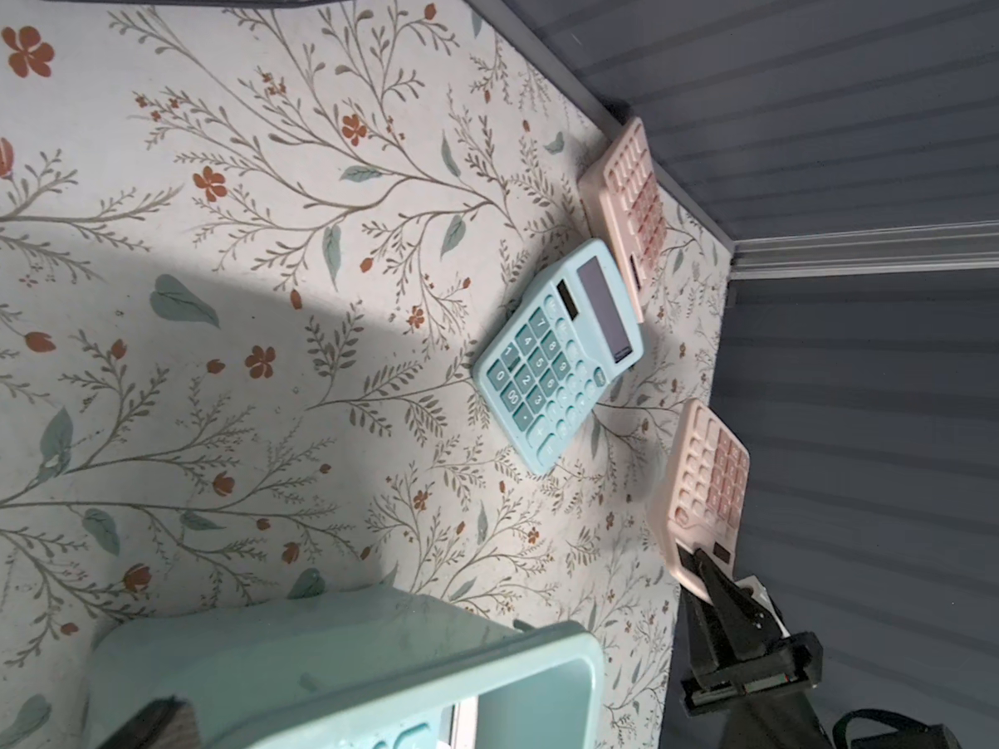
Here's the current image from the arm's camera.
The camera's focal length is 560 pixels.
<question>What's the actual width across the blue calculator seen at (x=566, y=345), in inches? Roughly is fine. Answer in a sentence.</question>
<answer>Measured across, the blue calculator seen at (x=566, y=345) comes to 6 inches.</answer>
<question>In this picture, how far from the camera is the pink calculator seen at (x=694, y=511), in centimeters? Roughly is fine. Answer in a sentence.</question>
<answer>The pink calculator seen at (x=694, y=511) has a depth from the camera of 44 centimeters.</answer>
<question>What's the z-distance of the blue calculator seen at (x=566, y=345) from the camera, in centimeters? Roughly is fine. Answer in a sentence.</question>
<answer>Measured from the camera, the blue calculator seen at (x=566, y=345) is 44 centimeters away.</answer>
